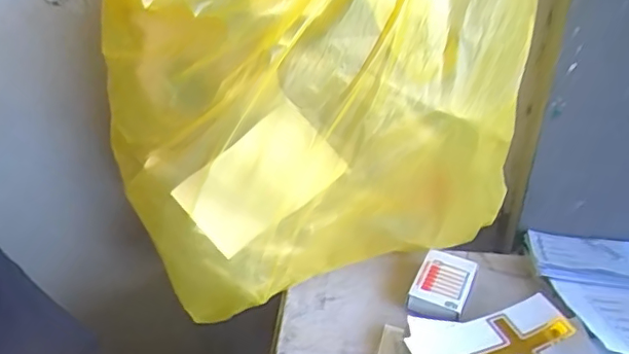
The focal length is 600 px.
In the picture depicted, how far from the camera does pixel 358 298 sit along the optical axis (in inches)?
16.52

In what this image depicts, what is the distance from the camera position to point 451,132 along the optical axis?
0.361m

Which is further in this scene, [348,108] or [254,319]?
[254,319]

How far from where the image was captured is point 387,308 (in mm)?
412

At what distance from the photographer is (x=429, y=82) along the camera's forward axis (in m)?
0.349

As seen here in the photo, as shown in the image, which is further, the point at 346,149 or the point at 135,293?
the point at 135,293

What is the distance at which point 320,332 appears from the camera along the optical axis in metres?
0.394

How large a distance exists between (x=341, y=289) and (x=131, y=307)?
0.340m

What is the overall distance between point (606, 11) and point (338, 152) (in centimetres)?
22.5

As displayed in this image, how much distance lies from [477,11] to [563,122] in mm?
164

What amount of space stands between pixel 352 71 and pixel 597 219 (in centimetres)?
28.0

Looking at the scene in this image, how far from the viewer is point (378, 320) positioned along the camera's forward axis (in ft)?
1.320

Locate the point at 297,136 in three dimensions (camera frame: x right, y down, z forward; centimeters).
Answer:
(-1.0, -2.4, 35.2)

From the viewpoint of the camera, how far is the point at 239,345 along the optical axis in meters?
0.661

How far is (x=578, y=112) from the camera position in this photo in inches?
17.99

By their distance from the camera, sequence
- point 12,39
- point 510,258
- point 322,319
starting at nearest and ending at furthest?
point 322,319, point 510,258, point 12,39

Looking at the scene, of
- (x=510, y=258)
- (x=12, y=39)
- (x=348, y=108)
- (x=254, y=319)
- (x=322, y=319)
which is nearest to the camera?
(x=348, y=108)

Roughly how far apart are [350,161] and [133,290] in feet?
1.319

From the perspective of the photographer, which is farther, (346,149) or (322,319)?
(322,319)

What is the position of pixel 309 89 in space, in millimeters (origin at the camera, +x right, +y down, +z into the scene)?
(-3, -51, 344)

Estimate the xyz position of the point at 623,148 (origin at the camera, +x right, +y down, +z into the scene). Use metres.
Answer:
(0.241, -0.022, 0.465)

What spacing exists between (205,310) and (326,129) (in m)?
0.164

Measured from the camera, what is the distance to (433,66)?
13.78 inches
